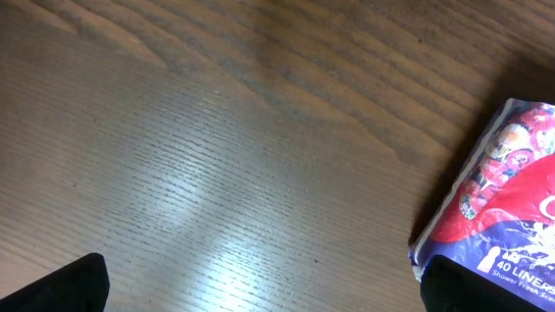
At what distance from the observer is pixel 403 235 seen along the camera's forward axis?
0.238 meters

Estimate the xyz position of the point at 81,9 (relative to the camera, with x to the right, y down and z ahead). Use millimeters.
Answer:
(-118, -88, 192)

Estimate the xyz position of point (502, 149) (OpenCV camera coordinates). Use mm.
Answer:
(118, -3, 178)

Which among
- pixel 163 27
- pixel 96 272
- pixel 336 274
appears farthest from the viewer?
pixel 336 274

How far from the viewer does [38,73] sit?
202 mm

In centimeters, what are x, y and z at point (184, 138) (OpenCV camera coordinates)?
(-6.2, -1.2, 21.5)

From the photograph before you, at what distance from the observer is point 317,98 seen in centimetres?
21.0

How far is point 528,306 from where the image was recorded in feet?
0.221

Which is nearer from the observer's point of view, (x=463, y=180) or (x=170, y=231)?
(x=463, y=180)

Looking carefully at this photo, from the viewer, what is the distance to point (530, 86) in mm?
211

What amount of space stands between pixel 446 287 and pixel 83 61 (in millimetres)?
221

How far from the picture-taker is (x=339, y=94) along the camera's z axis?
0.210 metres

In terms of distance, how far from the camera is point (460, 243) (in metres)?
0.188

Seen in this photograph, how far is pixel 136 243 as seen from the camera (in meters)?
0.236

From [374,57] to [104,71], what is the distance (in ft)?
0.551

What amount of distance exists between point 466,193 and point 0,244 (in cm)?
31.9

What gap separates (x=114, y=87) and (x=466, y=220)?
223 millimetres

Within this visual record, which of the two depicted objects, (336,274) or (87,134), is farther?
(336,274)

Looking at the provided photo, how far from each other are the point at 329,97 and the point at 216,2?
0.088m

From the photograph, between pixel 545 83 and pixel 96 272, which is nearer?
pixel 96 272

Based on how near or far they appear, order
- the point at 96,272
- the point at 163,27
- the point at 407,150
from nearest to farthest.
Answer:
1. the point at 96,272
2. the point at 163,27
3. the point at 407,150

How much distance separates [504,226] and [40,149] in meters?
0.286

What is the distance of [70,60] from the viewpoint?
20.0 cm
